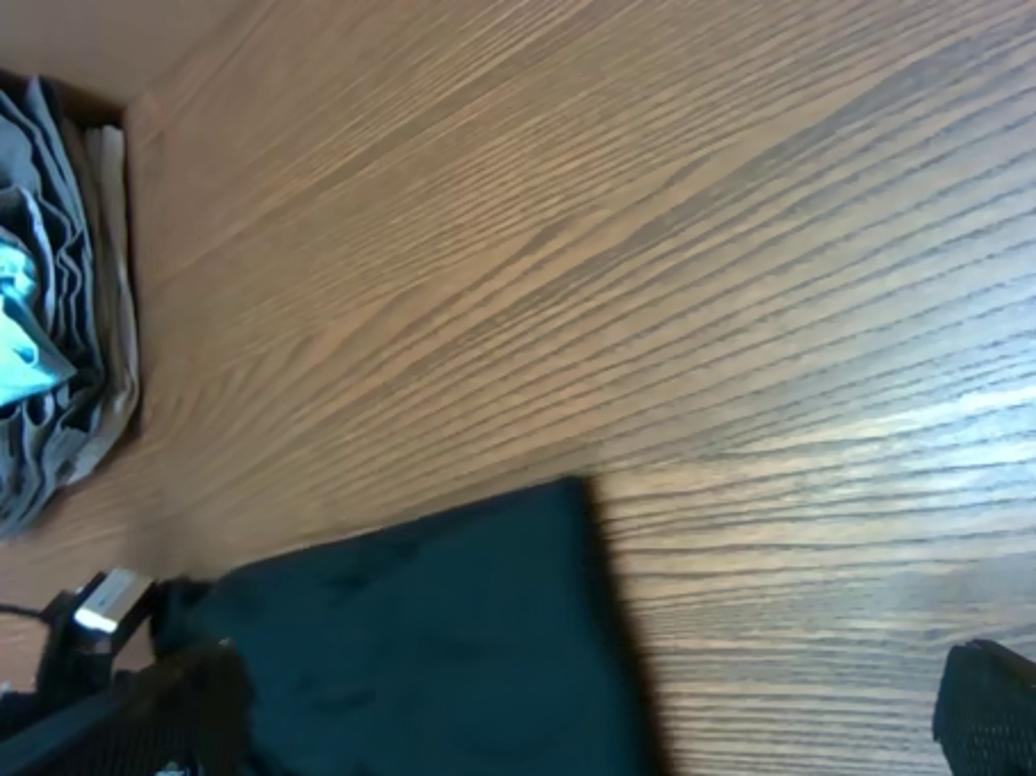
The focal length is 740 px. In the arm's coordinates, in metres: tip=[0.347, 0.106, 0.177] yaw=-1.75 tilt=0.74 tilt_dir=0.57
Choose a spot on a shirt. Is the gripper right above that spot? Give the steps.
Shirt: pixel (420, 661)
Where the gripper would land: (883, 551)
Gap right in the picture: about -0.211 m
Gap up in the picture: about -0.064 m
Picture right, in the arm's axes = (cos(yaw), sin(yaw)) = (cos(-1.75), sin(-1.75)) = (-0.178, -0.984)
Picture up, in the arm's axes = (-sin(yaw), cos(yaw)) = (0.984, -0.178)
Move = gap right * picture right + gap up * picture up = -0.211 * (-0.178, -0.984) + (-0.064) * (0.984, -0.178) = (-0.025, 0.219) m
Goal = tip + move = (0.347, 0.106) + (-0.025, 0.219) = (0.322, 0.325) m
Distance to move = sqrt((-0.025)^2 + 0.219^2) = 0.220 m
Lined up (within 0.02 m)? 0.220 >= 0.02, so no
